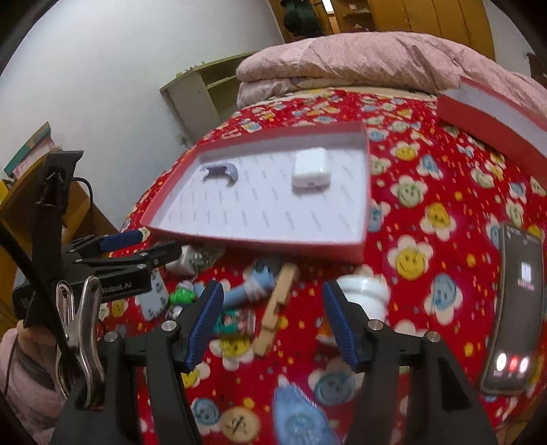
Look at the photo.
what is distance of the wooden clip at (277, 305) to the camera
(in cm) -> 15.6
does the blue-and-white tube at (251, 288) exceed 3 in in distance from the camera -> yes
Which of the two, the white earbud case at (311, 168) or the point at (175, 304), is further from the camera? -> white earbud case at (311, 168)
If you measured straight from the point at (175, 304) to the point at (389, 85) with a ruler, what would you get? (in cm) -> 75.5
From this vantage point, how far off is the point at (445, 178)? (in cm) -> 16.8
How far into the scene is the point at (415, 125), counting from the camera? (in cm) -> 25.9
